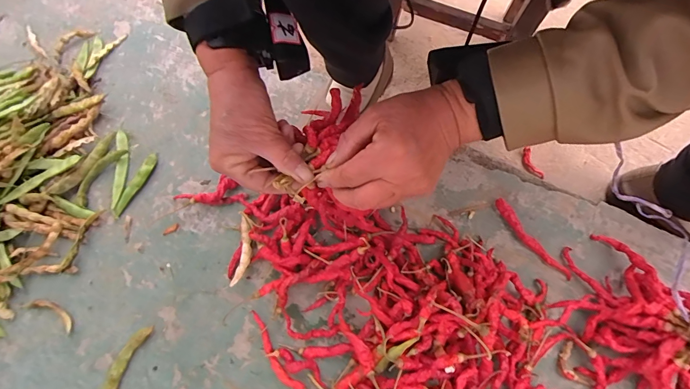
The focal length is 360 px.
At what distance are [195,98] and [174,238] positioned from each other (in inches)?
8.38

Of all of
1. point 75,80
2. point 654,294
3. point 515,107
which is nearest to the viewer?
point 515,107

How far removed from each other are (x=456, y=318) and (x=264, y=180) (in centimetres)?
23.8

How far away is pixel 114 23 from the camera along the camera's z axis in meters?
0.595

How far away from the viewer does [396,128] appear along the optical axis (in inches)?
9.95

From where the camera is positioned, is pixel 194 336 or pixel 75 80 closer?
pixel 194 336

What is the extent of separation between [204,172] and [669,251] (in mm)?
599

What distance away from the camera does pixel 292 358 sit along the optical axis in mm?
407

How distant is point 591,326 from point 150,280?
1.683 ft

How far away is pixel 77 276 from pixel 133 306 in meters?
0.086

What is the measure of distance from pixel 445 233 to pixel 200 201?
31.5cm

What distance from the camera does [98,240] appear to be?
470 mm

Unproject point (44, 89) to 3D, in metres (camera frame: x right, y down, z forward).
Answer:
(-0.430, -0.150, 0.521)

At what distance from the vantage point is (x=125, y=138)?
0.513 m

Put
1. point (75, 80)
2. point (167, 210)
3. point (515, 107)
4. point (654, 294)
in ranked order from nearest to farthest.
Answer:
point (515, 107) → point (654, 294) → point (167, 210) → point (75, 80)

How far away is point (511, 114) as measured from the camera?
25.7cm

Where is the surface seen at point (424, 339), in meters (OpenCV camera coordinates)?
(0.083, 0.152, 0.383)

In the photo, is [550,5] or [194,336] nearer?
[194,336]

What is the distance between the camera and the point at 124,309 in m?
0.437

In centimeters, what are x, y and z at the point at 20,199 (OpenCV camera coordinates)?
(-42.7, 0.7, 47.9)

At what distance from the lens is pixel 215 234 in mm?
469

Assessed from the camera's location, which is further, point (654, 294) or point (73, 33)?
point (73, 33)

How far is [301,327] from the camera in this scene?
42.7 cm
